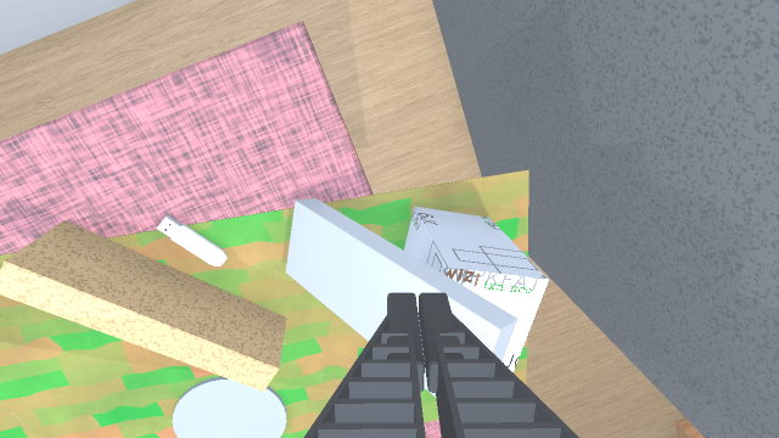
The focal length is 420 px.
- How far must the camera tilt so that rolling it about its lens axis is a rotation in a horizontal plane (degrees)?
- about 24 deg
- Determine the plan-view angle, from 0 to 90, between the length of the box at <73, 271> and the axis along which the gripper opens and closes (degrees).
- about 34 deg
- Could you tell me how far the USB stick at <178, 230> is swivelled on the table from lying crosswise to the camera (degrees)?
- about 43 deg
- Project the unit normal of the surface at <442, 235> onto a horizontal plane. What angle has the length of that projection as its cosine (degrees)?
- about 0 deg
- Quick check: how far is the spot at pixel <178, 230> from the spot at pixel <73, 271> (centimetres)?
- about 6.7 centimetres
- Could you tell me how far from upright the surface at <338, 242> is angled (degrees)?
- about 37 deg
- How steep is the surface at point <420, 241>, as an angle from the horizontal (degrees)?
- about 90 deg
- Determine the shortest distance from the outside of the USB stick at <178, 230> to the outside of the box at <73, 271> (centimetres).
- about 1.9 centimetres
